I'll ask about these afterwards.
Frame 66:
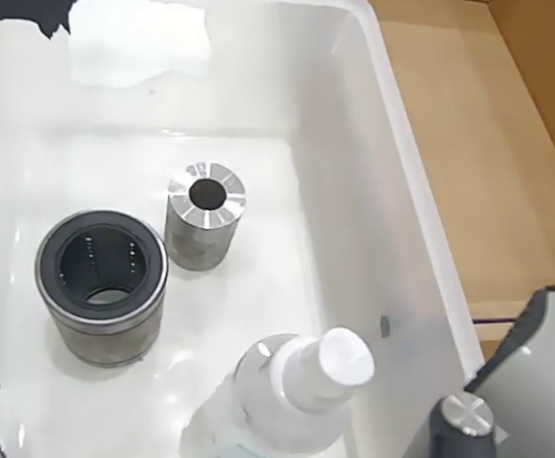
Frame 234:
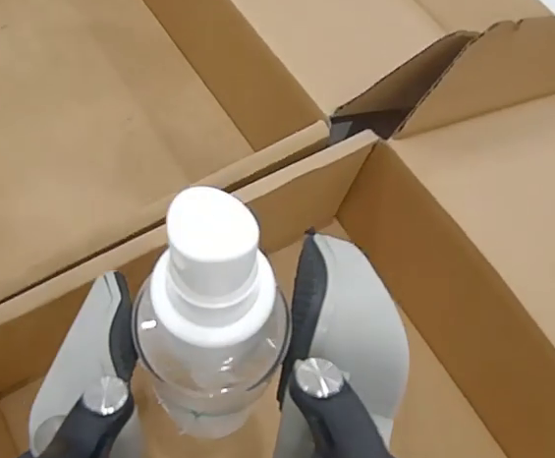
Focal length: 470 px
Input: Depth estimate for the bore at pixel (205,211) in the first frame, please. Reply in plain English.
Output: Its depth is about 223 mm.
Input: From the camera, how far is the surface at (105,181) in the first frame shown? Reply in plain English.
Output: Estimated at 273 mm.
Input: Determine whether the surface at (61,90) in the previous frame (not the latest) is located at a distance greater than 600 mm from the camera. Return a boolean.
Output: False
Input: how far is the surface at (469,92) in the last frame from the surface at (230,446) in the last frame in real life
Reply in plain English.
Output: It comes to 200 mm.
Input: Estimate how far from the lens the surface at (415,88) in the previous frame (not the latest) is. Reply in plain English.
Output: Looks like 374 mm.
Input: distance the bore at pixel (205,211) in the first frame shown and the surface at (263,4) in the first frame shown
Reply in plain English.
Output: Just about 106 mm.
